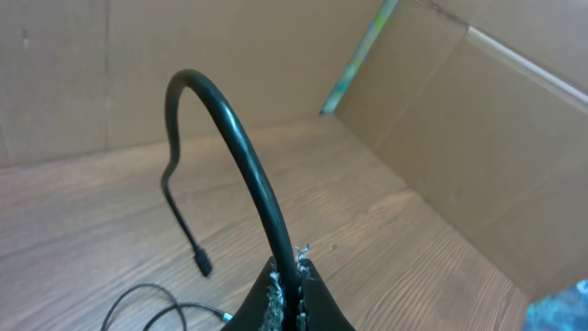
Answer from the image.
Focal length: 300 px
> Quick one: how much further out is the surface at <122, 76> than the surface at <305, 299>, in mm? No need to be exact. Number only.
445
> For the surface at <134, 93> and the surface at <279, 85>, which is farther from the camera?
surface at <279, 85>
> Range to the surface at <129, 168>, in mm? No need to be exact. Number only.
586
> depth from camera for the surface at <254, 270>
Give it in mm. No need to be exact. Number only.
537
